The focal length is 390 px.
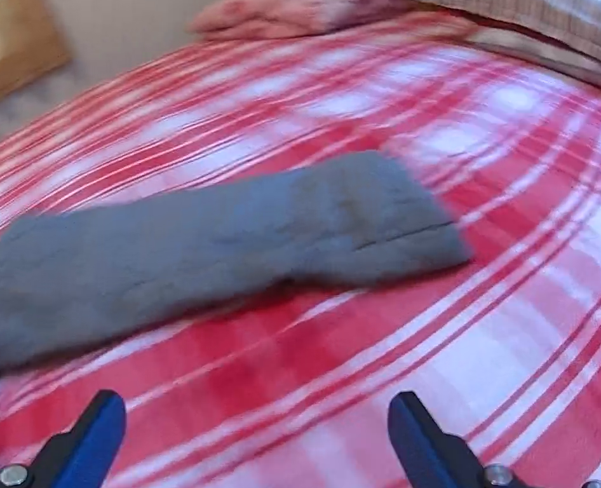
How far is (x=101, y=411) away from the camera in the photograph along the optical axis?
0.280 feet

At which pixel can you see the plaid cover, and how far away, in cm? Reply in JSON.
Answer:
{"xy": [519, 304], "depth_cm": 21.2}

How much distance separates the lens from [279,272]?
24.2 centimetres

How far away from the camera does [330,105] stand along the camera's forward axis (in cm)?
47.6

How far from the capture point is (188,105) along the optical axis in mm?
603

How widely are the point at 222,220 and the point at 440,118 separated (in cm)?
28.0

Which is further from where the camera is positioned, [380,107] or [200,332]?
[380,107]

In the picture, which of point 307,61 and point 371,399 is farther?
point 307,61

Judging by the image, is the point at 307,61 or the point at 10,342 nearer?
the point at 10,342

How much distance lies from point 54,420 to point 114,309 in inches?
3.55

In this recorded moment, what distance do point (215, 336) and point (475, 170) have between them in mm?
262

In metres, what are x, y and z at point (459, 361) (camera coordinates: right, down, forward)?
(0.088, 0.060, 0.192)

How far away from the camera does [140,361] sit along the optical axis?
225 mm

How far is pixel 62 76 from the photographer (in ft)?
5.546

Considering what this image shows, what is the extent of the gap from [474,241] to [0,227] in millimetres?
576

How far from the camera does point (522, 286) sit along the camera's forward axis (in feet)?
0.729

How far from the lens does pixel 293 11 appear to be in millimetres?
826

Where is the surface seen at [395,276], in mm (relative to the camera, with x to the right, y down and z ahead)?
(60, 19, 241)
